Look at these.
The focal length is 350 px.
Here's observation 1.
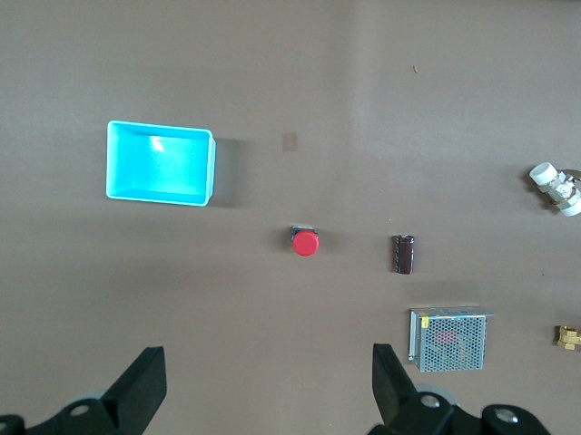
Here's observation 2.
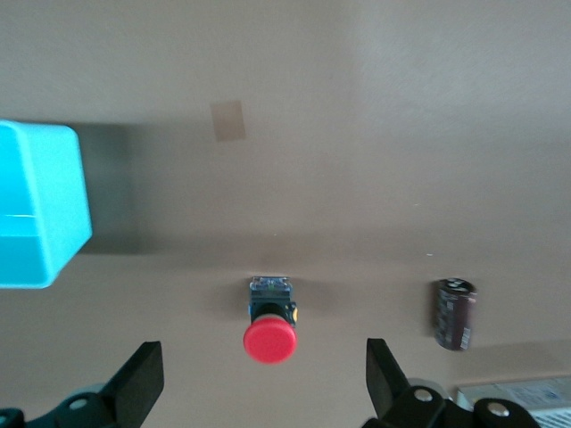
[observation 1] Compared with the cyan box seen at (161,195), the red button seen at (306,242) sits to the right in the photo.
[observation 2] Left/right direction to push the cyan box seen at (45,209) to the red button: right.
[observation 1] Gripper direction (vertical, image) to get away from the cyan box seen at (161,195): down.
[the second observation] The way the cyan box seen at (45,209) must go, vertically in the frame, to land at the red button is down.
